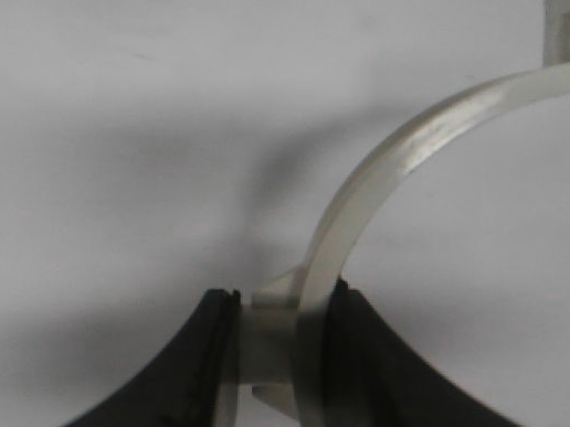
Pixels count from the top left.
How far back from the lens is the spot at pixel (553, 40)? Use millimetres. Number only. 125
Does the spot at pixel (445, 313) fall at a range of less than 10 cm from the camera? Nope.
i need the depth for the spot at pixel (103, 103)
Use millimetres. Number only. 178
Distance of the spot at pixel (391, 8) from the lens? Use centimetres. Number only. 20.0
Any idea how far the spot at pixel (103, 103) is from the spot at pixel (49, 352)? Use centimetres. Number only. 8.3
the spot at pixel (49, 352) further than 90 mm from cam Yep.
